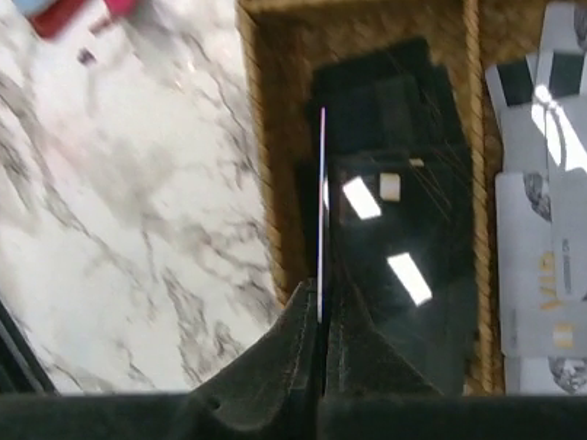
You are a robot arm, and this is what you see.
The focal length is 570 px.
Checking: how far is the surface at (236, 121) from my camera right now in mm? Return JSON. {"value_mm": 293}
depth from camera for the surface at (410, 193)
(in mm) Return JSON. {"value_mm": 252}
What distance separates the surface at (459, 83) from the surface at (551, 262) in mm? Return JSON. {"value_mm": 89}
Judging from the image, how far is the surface at (329, 112) from the surface at (410, 193) in mm? Return JSON. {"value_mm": 53}
